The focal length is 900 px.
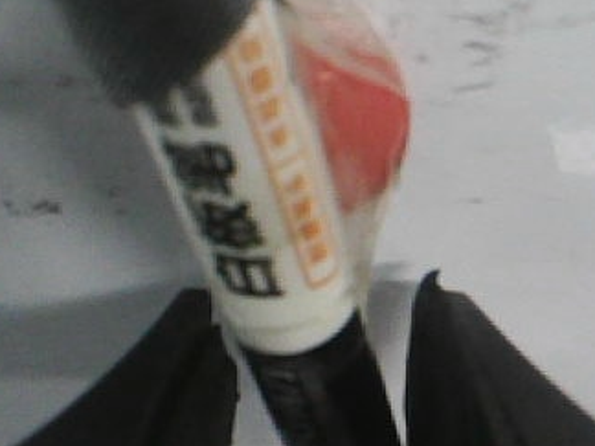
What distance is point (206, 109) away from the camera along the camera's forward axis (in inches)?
3.02

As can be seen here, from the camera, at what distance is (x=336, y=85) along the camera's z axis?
0.288 ft

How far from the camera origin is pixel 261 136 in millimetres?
80

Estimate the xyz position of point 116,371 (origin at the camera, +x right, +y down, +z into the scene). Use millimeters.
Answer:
(-18, 15, 92)

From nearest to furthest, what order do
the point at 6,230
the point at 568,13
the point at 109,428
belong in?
the point at 109,428 < the point at 568,13 < the point at 6,230

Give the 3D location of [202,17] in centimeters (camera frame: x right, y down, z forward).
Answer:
(-0.8, -1.6, 7.1)

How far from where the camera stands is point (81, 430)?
8.0cm

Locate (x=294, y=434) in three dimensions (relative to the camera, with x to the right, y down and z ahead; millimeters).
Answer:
(0, 24, 108)

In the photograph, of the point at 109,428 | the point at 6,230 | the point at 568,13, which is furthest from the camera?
the point at 6,230

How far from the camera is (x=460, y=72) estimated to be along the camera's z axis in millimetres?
106

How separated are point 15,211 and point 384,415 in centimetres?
5.4

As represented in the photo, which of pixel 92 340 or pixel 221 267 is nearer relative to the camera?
pixel 221 267

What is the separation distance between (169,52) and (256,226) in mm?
21

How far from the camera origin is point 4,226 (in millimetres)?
122

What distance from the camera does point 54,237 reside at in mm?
123

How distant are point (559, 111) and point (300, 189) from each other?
4.2 centimetres

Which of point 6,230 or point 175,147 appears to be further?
point 6,230

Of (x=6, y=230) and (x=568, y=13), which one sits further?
(x=6, y=230)

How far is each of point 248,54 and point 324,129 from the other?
0.015 m

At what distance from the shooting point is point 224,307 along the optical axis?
0.317ft

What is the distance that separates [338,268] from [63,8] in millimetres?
39

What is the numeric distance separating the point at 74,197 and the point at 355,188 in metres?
0.042

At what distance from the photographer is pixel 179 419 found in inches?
3.40
